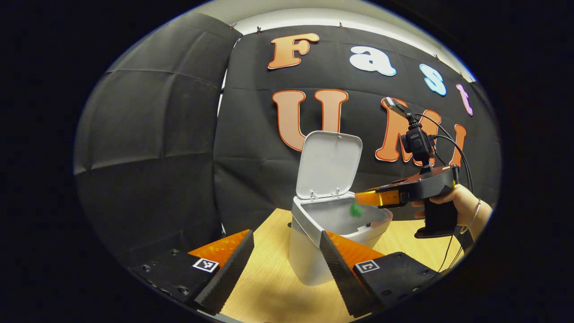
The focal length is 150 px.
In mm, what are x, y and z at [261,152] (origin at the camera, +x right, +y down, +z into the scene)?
(-133, -77, 703)

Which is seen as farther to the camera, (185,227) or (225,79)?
(225,79)

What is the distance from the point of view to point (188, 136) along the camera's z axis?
0.522m

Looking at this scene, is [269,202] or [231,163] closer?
[231,163]

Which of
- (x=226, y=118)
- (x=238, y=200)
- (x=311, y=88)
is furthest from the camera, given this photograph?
(x=238, y=200)

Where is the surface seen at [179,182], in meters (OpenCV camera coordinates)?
(-0.488, 0.081, 0.507)

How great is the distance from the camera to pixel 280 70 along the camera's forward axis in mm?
576

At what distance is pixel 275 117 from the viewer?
2.143 ft

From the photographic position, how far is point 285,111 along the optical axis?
621 millimetres

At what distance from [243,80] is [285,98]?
263mm

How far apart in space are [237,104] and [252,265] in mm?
818

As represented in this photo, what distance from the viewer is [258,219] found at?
84.1 cm

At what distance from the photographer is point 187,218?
548 millimetres

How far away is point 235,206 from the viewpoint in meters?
0.798

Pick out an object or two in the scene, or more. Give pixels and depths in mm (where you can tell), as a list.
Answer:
- desktop garbage bin (309, 255): 282 mm
- pale wooden desktop (269, 287)

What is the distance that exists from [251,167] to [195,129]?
359 mm

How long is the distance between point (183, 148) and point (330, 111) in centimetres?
65.9

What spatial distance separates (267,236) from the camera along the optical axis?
60.6 centimetres
